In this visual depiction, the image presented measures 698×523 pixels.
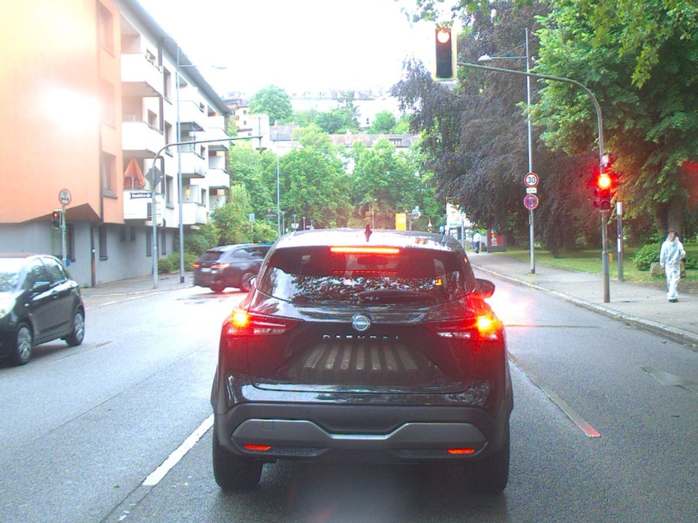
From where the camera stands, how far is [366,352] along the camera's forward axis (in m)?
5.11

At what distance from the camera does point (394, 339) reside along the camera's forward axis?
16.8ft

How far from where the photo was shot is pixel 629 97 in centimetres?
3208

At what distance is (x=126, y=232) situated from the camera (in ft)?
137

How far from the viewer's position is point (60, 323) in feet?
42.9

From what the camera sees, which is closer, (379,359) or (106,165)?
(379,359)

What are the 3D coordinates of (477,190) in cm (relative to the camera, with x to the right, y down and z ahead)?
(773, -401, 5467)

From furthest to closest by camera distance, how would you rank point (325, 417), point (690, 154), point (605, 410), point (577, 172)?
point (577, 172) > point (690, 154) > point (605, 410) > point (325, 417)

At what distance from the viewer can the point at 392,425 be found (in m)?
5.09

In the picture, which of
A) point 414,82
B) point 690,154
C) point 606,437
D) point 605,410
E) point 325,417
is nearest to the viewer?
point 325,417

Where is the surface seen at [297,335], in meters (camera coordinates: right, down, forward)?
(-0.28, 0.39, 5.15)

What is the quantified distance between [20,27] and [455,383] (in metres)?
32.5

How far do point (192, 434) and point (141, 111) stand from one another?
1500 inches

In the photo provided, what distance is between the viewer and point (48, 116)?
3393 centimetres

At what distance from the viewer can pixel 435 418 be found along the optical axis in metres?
5.08

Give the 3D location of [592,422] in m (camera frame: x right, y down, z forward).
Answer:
(2.13, 1.35, 7.96)

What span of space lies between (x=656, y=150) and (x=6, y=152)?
2406 centimetres

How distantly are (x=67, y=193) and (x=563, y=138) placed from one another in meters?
17.3

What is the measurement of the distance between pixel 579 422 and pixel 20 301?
8.47 metres

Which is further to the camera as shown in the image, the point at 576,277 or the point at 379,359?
the point at 576,277

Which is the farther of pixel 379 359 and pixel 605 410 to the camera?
pixel 605 410

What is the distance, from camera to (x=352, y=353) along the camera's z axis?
5.14m

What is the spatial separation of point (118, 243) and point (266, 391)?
35997 mm
